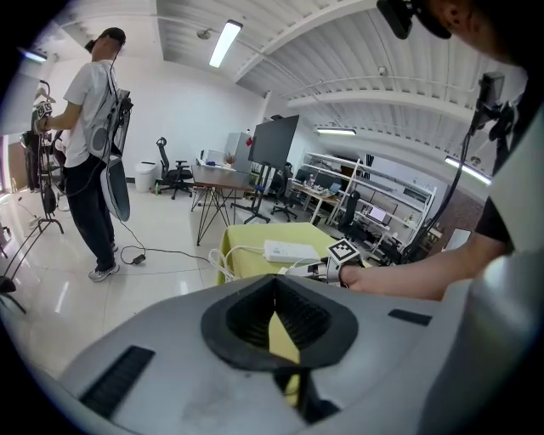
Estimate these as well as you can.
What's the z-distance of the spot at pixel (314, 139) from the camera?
405.3cm
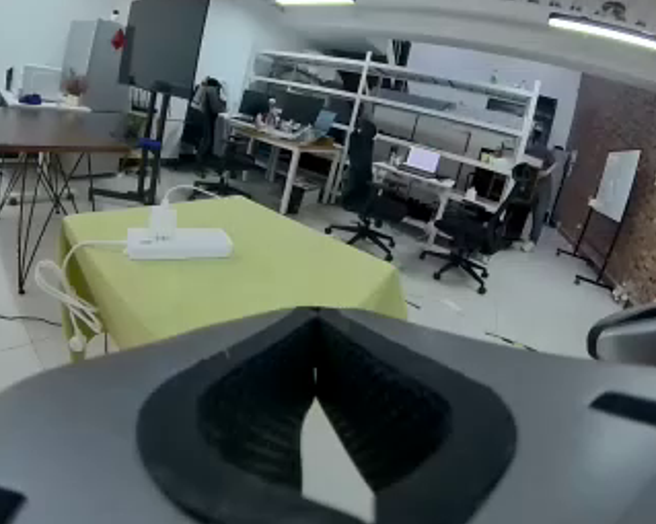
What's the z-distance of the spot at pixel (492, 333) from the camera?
209.4cm
